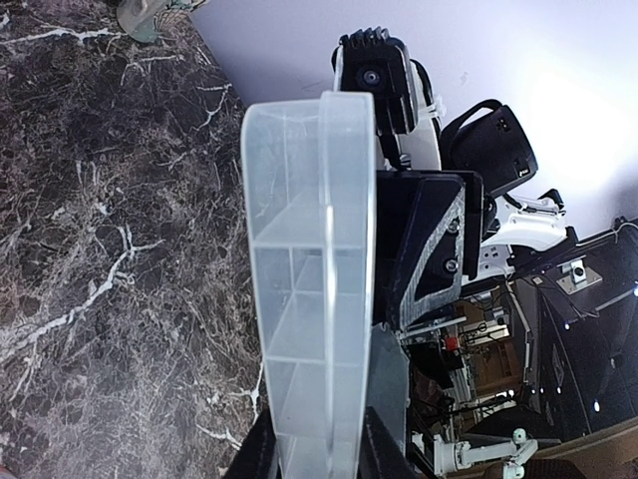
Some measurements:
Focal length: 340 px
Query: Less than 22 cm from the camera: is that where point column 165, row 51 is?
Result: No
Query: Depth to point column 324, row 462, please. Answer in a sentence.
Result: From the viewpoint of this photo, point column 324, row 462 is 7.6 cm away.
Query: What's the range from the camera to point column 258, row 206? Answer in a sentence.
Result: The depth of point column 258, row 206 is 6.0 cm.
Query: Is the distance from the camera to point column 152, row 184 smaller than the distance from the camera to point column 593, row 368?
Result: Yes
